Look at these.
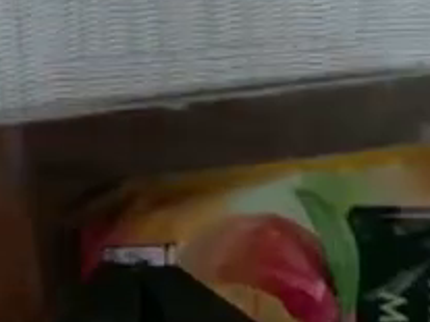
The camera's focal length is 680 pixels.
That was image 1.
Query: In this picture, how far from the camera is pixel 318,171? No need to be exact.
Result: Approximately 10 centimetres.
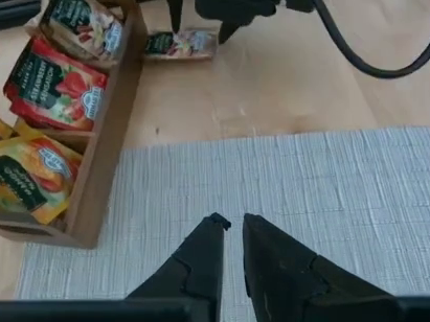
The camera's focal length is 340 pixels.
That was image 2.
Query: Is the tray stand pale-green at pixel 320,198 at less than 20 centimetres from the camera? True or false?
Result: False.
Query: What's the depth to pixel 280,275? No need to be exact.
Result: Approximately 7 centimetres.
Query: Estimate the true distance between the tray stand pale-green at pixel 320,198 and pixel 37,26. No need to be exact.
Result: Approximately 27 centimetres.
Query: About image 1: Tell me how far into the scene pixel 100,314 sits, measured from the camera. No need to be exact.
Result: Approximately 8 centimetres.
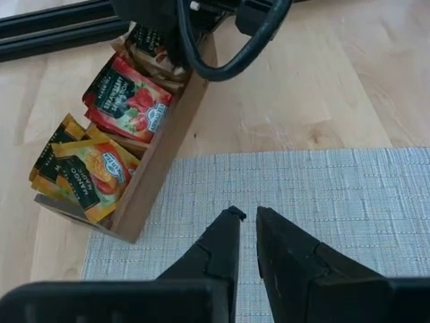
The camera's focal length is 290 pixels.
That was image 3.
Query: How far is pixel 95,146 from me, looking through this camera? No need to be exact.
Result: Approximately 25 centimetres.
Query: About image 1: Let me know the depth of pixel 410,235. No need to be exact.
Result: Approximately 11 centimetres.
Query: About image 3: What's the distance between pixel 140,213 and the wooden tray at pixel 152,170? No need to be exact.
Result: Approximately 4 centimetres.
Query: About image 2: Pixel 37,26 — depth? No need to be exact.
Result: Approximately 27 centimetres.
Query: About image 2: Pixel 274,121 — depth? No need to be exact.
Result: Approximately 32 centimetres.
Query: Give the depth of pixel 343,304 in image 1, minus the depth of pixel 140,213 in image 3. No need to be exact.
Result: -16 centimetres.
